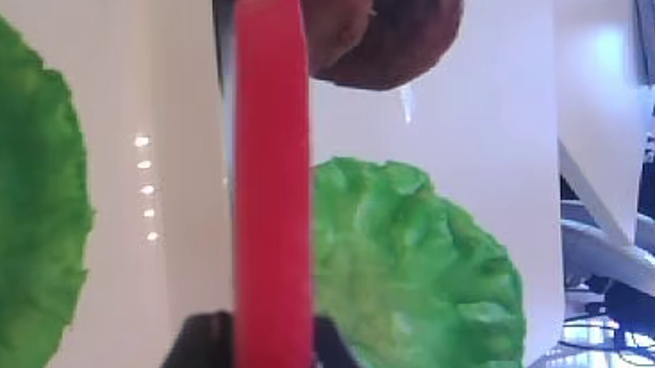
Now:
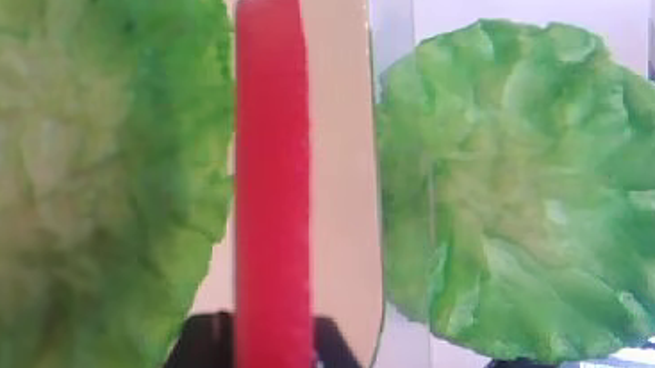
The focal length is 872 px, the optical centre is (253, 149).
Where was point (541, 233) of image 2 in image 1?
[390, 341]
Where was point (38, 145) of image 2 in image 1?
out of view
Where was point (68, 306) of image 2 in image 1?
out of view
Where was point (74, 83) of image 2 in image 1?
out of view
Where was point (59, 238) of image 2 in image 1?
out of view
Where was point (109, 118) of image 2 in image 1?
out of view
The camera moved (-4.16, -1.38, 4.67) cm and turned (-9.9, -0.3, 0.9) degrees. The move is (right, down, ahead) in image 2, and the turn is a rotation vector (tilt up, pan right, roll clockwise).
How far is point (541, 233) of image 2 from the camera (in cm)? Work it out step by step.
Same point in image 1: (390, 341)
Lens distortion: small
Corrected for the turn = (390, 341) rotated by (9.9, 0.3, -0.9) degrees = (393, 185)
Disparity in x = 393 - 541 = -148 px
Pixels from centre = 393 - 253 = 140 px
Depth = (focal length * move right - pixels from centre * move ahead) / disparity = (872 * (-4.16) - 140 * 4.67) / (-148) = (-3627.52 - 653.8) / (-148) = -4281.32 / (-148) = 28.9 cm
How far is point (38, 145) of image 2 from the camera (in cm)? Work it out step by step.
Same point in image 1: out of view, so can't triangulate
Estimated depth: about 15.9 cm
